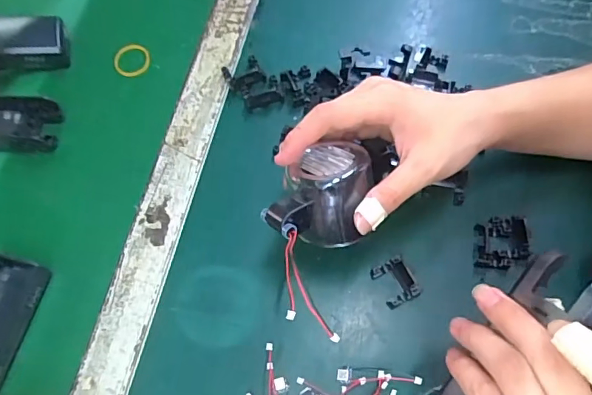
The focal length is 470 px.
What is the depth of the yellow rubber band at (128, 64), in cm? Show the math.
Opposite edges: (113, 61), (151, 61)
Real size ≈ 3.8 cm
Size in the image = 151 - 113 = 38 px
Distance from the camera = focal length × real size / size in the image = 470 × 3.8 / 38 = 47.0 cm
